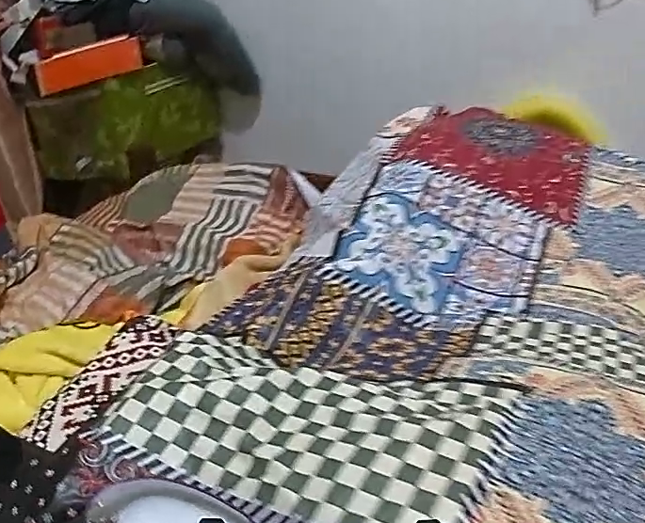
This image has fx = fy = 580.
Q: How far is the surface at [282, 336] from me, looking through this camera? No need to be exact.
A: Approximately 0.53 m.
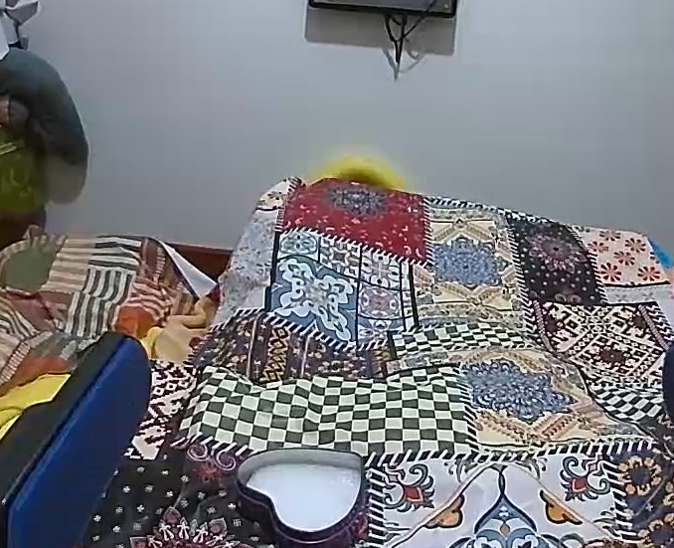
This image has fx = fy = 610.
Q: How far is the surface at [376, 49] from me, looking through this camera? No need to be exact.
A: Approximately 1.60 m.
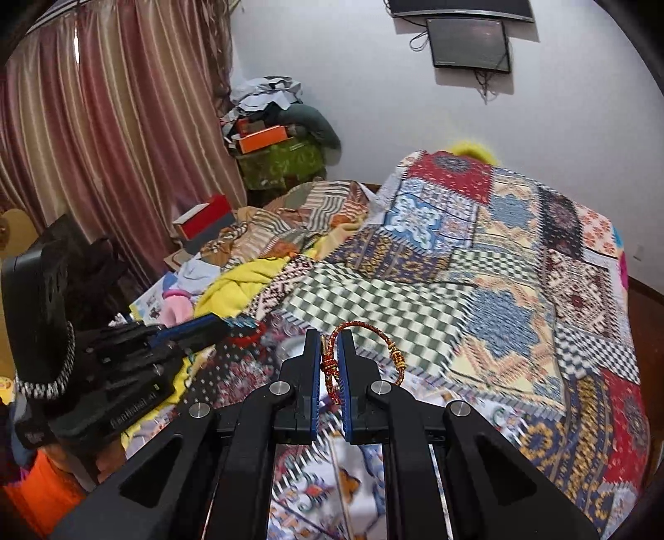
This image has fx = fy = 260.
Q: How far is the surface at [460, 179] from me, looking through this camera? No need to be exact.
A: Approximately 0.57 m.
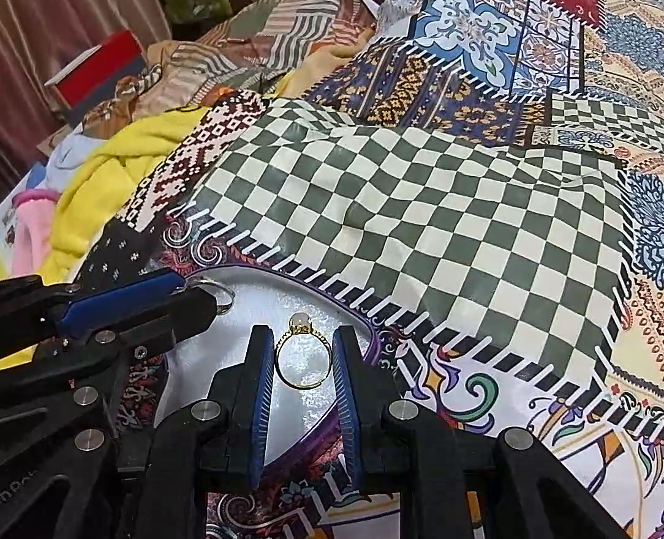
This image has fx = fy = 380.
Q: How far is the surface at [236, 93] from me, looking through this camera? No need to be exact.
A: Approximately 0.31 m.
